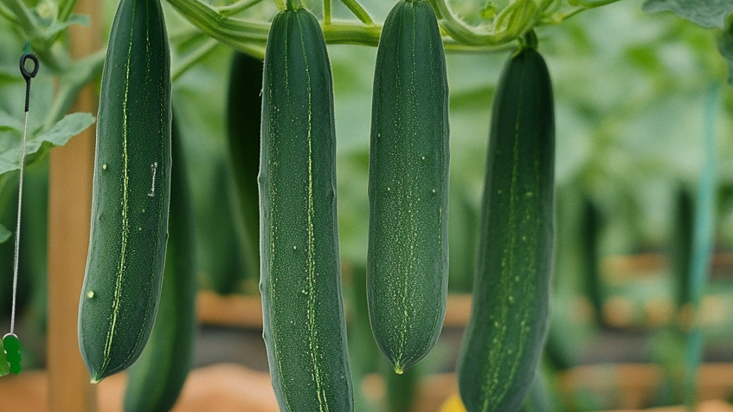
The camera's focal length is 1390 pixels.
Judging by the image, how wide do you think the metal hook is? [mm] About 8mm, judging by the image.
Identify whichever of the metal hook and the hanging cucumber at (301, 234) lies farther from the camera. I'd go with the metal hook.
Check the length of the metal hook. [mm] That's around 29mm.
